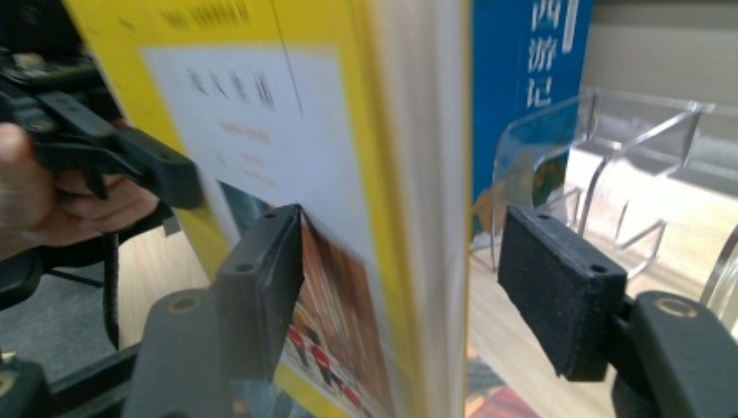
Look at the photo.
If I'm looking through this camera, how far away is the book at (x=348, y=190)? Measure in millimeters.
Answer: 102 millimeters.
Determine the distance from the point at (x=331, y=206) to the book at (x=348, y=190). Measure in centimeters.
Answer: 0.9 centimeters.
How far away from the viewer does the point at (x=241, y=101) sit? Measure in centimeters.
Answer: 11.7 centimeters.
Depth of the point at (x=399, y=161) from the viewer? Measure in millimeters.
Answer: 90 millimeters.
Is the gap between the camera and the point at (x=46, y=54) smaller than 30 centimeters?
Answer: Yes.
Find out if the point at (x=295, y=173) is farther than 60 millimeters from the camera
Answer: Yes.
